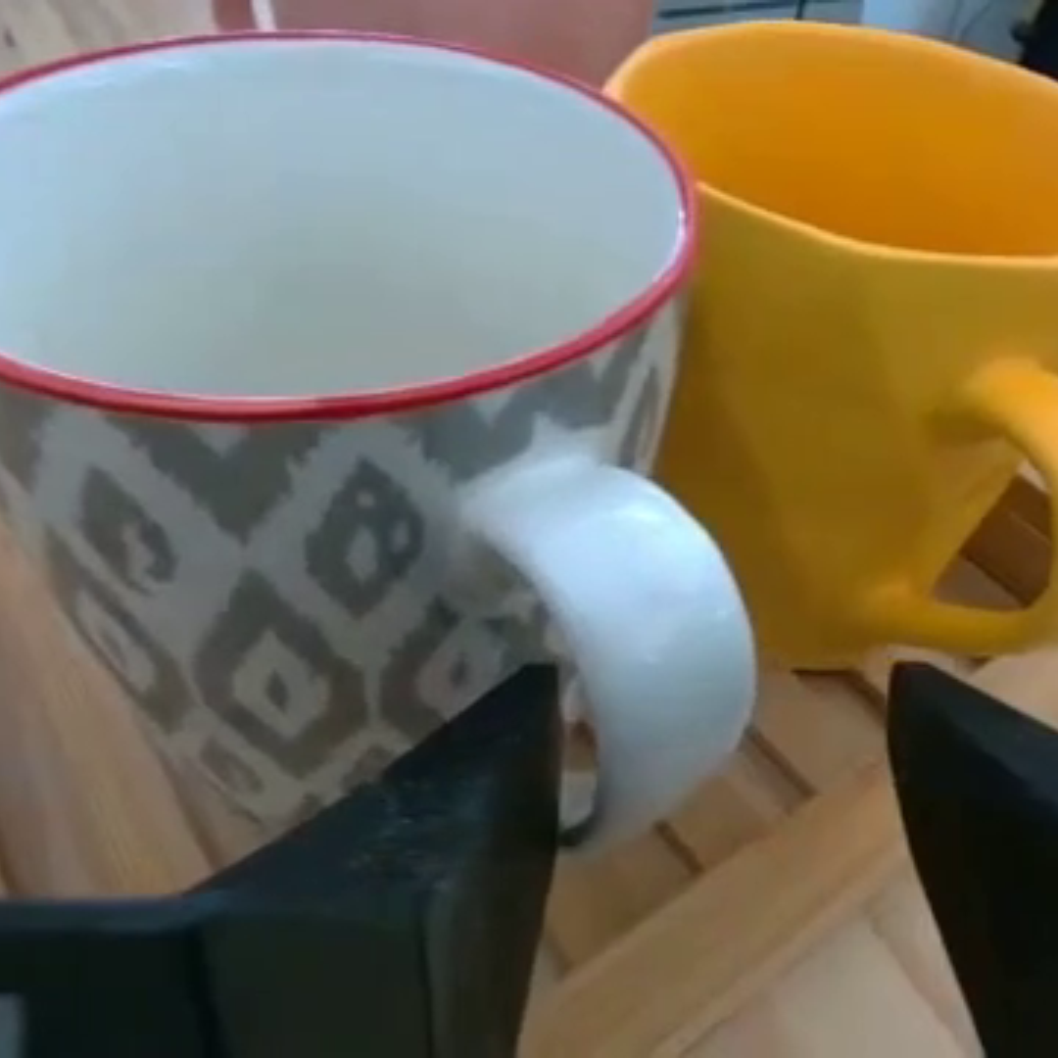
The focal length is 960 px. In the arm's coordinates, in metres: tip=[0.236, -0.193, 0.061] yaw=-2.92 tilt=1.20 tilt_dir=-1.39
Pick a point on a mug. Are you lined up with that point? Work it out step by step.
Mug: pixel (277, 265)
Spot straight below the gripper: (667, 940)
Offset right in the image ~ -0.067 m
Offset up in the image ~ 0.062 m
Image right, in the arm's axes = (cos(yaw), sin(yaw)) = (cos(-2.92), sin(-2.92)) = (-0.976, -0.220)
Image up, in the arm's axes = (-sin(yaw), cos(yaw)) = (0.220, -0.976)
Move = offset right * image right + offset up * image up = -0.067 * (-0.976, -0.220) + 0.062 * (0.220, -0.976) = (0.079, -0.046) m
New position = tip + move = (0.236, -0.193) + (0.079, -0.046) = (0.315, -0.239) m
Length of the move = sqrt(0.079**2 + (-0.046)**2) = 0.091 m
Lined up (within 0.02 m)? 0.091 >= 0.02, so no
